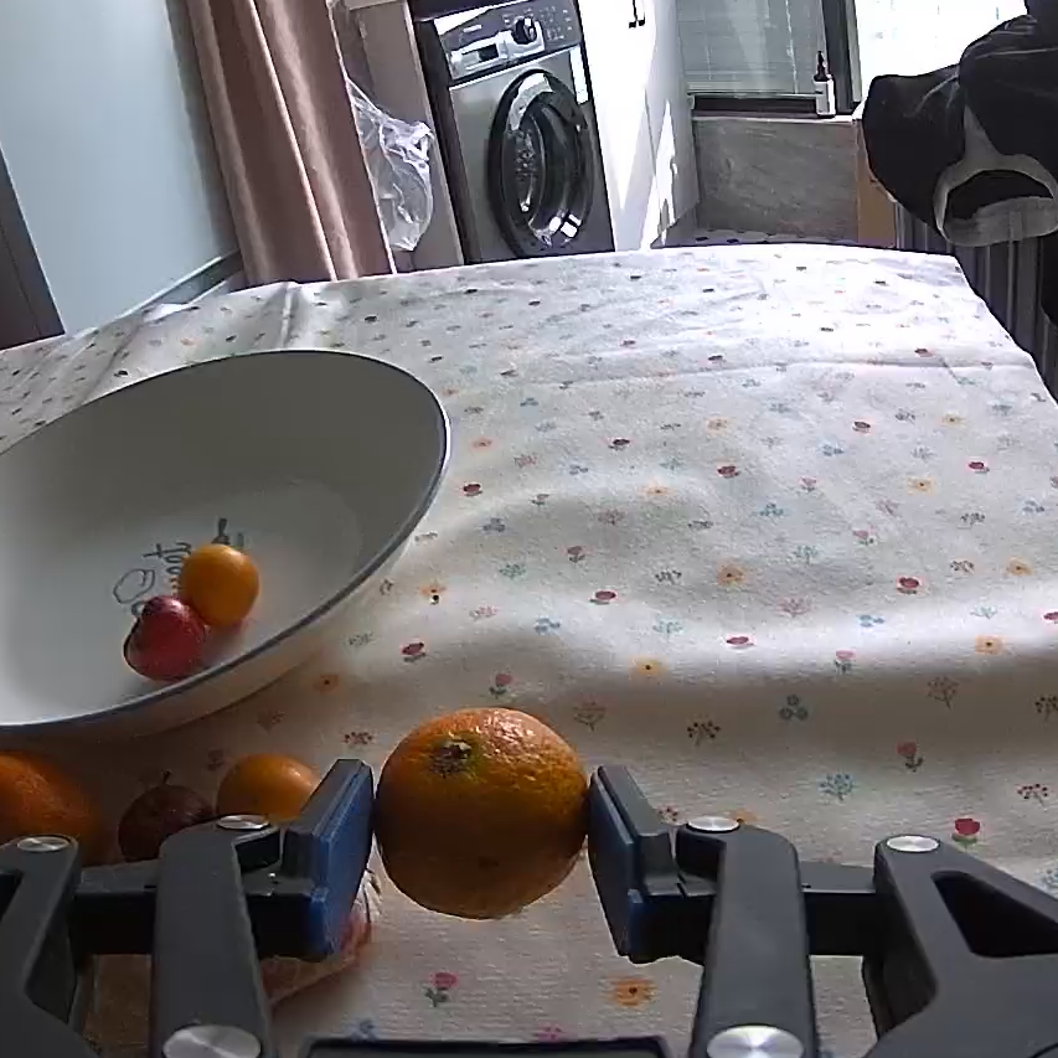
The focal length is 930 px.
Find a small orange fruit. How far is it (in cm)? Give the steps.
Pixel: (483, 791)
Edges: (480, 708), (480, 917)
Size in the image = 917 - 708 = 209 px
True size ≈ 3.1 cm
Distance = focal length · true size / size in the image = 930 · 3.1 / 209 = 13.8 cm
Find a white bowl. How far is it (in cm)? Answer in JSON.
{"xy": [0, 618], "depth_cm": 29.5}
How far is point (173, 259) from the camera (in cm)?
114.4
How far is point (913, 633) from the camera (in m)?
0.221
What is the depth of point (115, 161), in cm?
102.8
